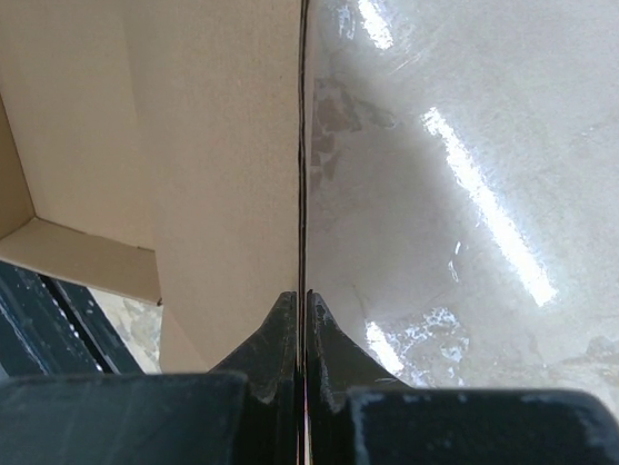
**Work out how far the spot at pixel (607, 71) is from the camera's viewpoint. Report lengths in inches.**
11.6 inches

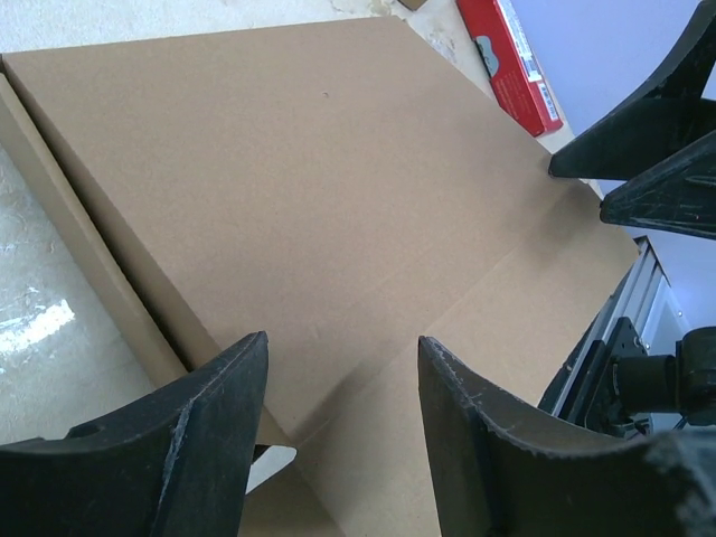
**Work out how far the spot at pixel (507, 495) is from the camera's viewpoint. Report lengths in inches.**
2.4 inches

